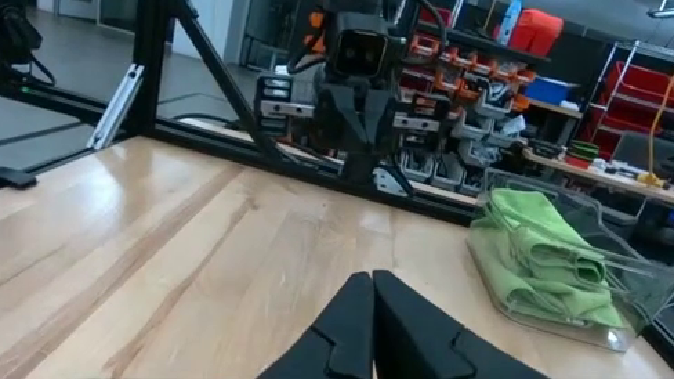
Along the camera's viewing axis, the spot at pixel <220, 172> is 661 mm out.
Between the spot at pixel <221, 42> and the spot at pixel <460, 306>, the nearer to the camera turns out to be the spot at pixel <460, 306>.
The spot at pixel <669, 277> is more remote from the camera than the spot at pixel <47, 367> by 182 mm.
